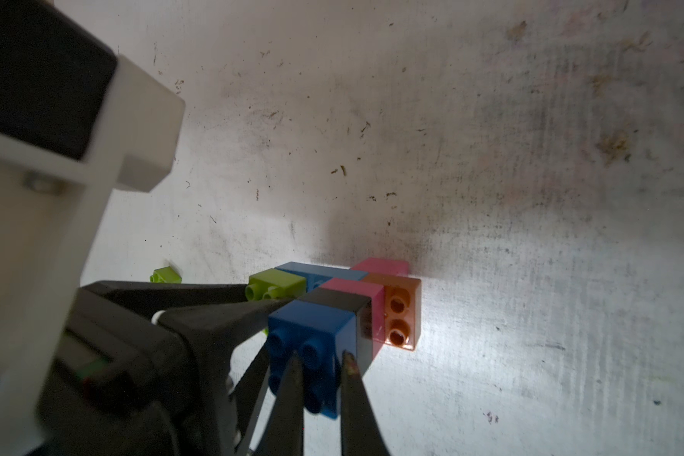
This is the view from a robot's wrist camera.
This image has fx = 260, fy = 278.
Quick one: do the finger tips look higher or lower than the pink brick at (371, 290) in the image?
lower

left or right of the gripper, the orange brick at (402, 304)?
right

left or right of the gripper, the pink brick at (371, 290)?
right

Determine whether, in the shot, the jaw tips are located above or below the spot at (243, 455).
above

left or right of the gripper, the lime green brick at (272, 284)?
left

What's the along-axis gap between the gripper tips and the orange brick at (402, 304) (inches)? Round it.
about 2 inches

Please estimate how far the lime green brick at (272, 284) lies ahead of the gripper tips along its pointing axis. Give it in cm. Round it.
about 7 centimeters

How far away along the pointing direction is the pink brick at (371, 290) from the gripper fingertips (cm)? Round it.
about 4 centimeters

